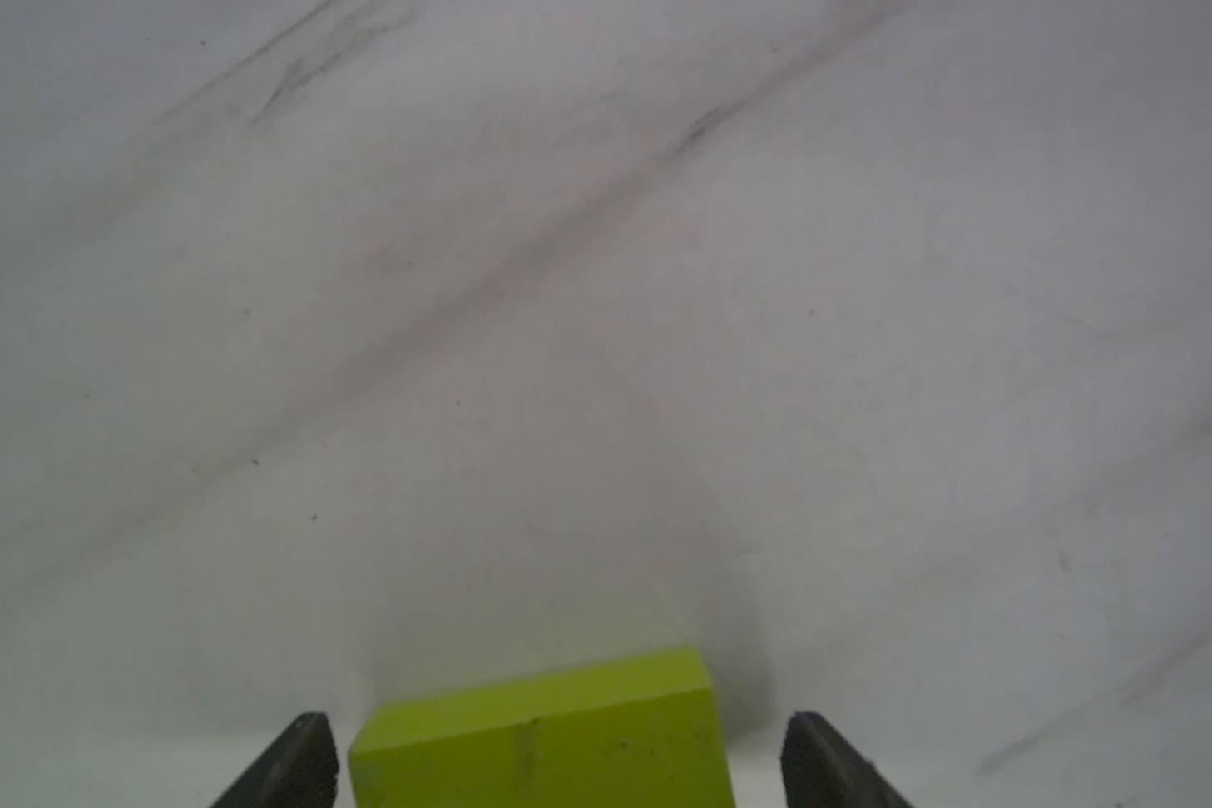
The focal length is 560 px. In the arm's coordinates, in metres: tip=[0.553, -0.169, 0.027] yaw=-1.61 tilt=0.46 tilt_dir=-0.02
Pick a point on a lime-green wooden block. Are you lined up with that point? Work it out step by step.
Lime-green wooden block: at (543, 785)
Going straight down, the gripper lands at: (547, 739)
Gap right in the picture: about -0.001 m
Gap up in the picture: about -0.001 m
Picture right, in the arm's axes = (cos(yaw), sin(yaw)) = (cos(-1.61), sin(-1.61)) = (-0.039, -0.999)
Picture up, in the arm's axes = (-sin(yaw), cos(yaw)) = (0.999, -0.039)
Move = gap right * picture right + gap up * picture up = -0.001 * (-0.039, -0.999) + (-0.001) * (0.999, -0.039) = (-0.001, 0.001) m
Target = tip + move = (0.553, -0.169) + (-0.001, 0.001) = (0.552, -0.168) m
Length of the move = sqrt((-0.001)^2 + 0.001^2) = 0.001 m
Lined up (within 0.02 m)? 0.001 < 0.02, so yes
